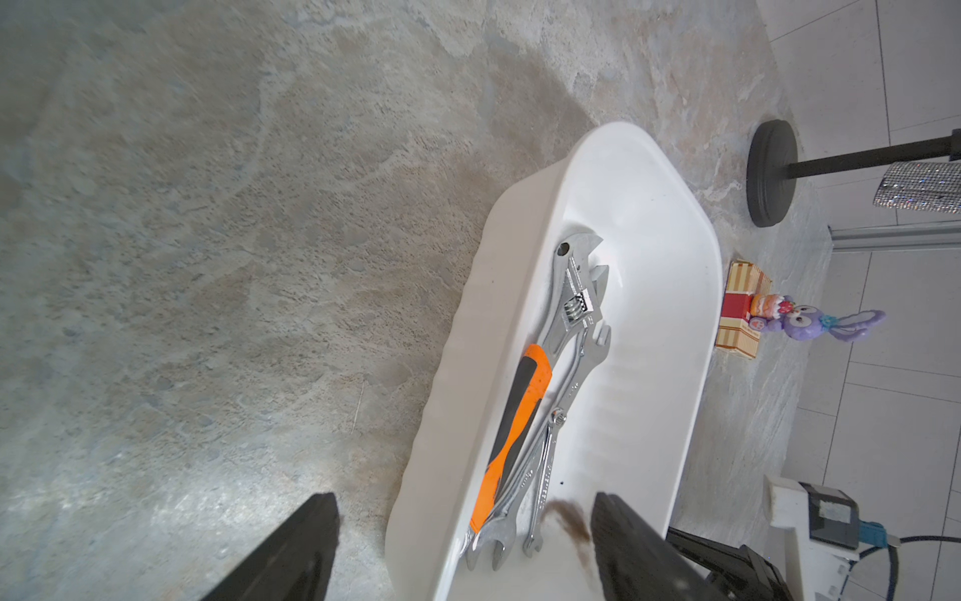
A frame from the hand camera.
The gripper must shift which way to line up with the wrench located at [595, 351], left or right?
Right.
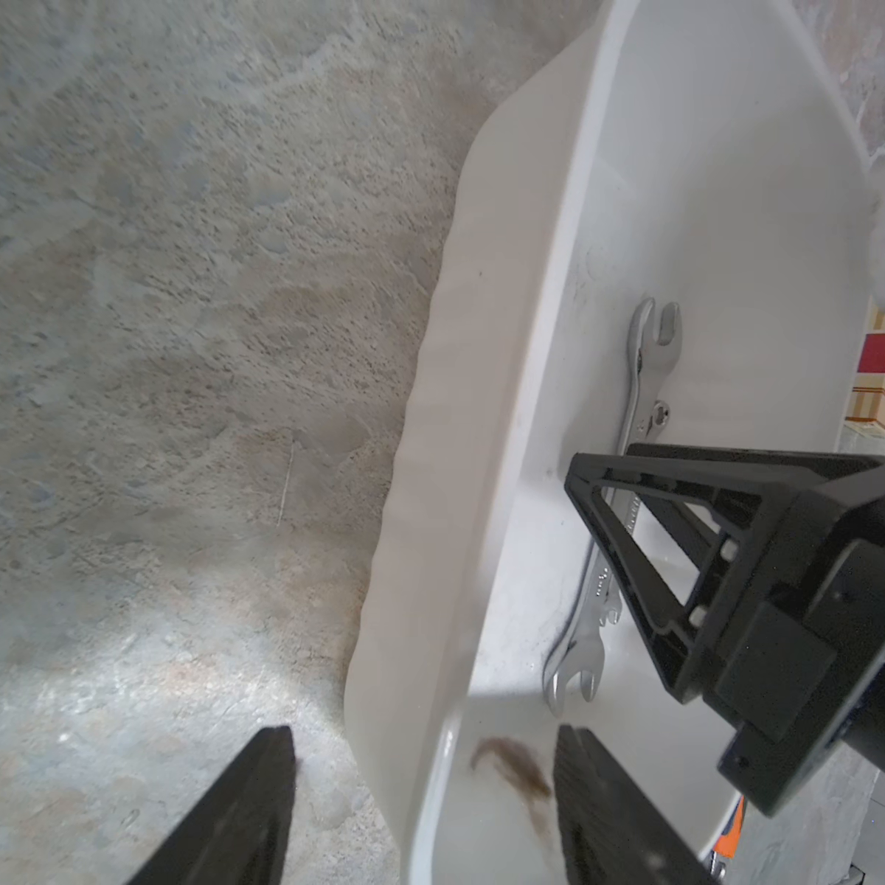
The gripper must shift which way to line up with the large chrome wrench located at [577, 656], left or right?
Right.
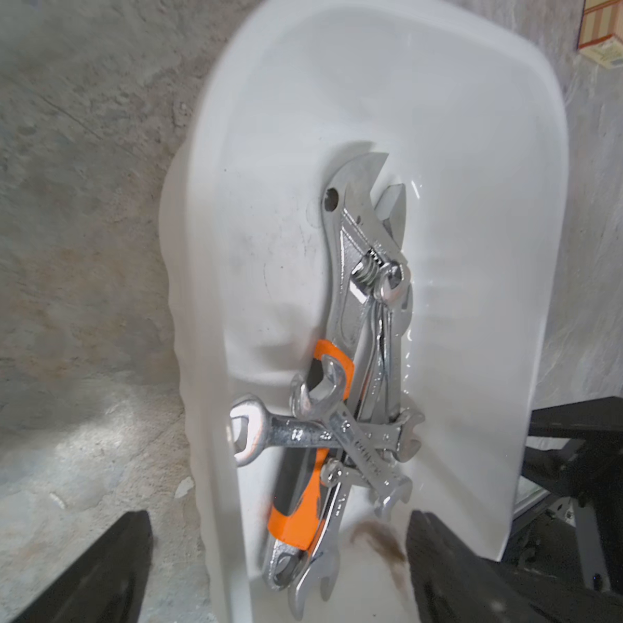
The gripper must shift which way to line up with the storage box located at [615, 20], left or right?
Right.
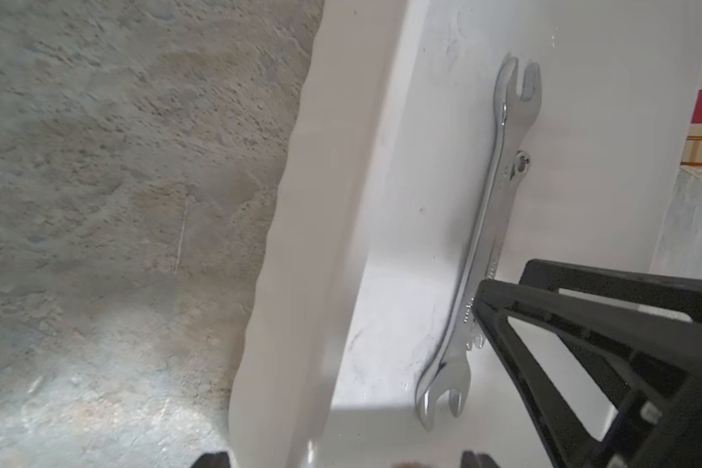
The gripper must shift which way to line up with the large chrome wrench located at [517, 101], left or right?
Right.
